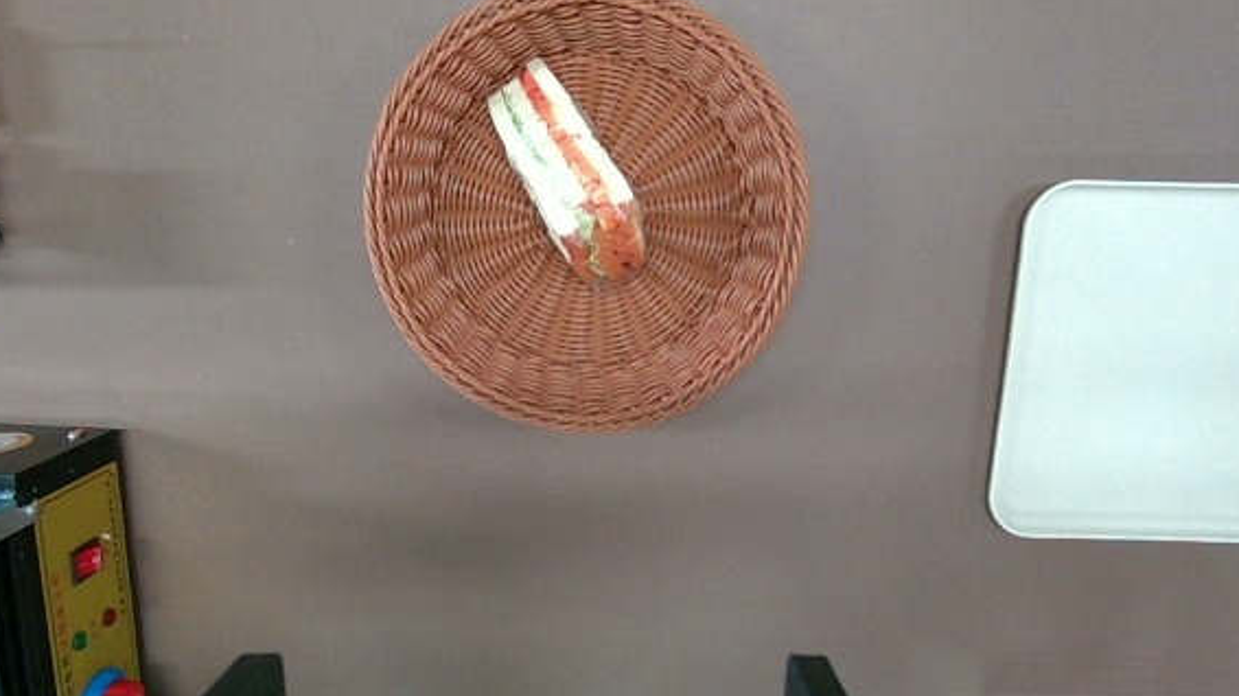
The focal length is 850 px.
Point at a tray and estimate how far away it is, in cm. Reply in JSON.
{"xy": [1159, 364], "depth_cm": 62.3}
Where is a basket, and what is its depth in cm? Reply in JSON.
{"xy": [447, 320], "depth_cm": 59.9}
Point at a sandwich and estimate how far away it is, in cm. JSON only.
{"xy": [568, 174], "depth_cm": 49.6}
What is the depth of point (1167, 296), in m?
0.611
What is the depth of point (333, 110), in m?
0.601
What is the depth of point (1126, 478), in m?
0.643
